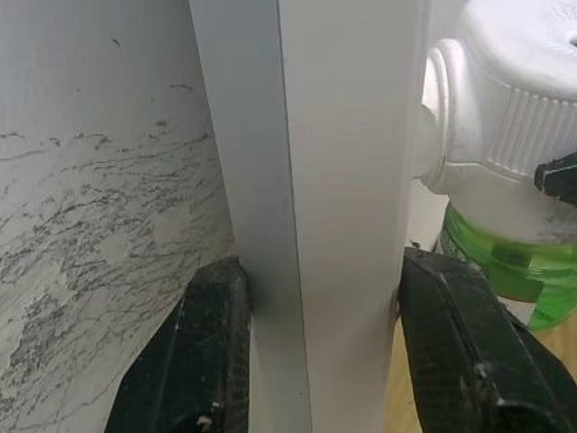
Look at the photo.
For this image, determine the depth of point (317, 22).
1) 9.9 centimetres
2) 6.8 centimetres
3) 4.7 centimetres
2) 6.8 centimetres
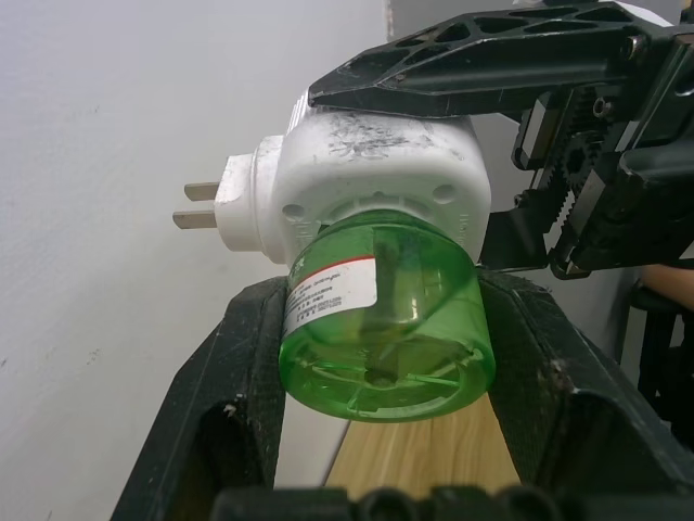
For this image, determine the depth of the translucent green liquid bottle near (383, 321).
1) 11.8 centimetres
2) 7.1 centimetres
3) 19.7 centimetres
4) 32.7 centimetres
2) 7.1 centimetres
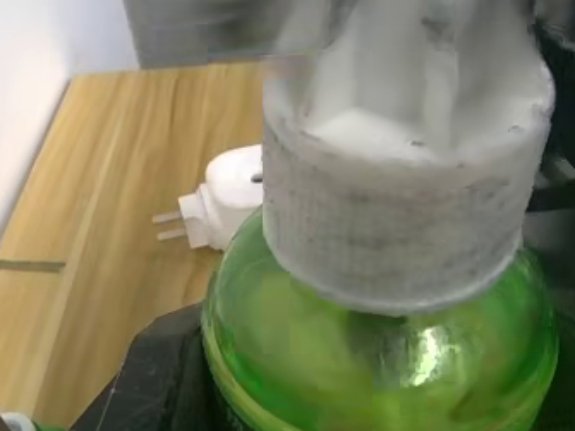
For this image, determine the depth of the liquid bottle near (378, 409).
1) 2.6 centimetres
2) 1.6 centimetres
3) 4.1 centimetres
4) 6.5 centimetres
4) 6.5 centimetres
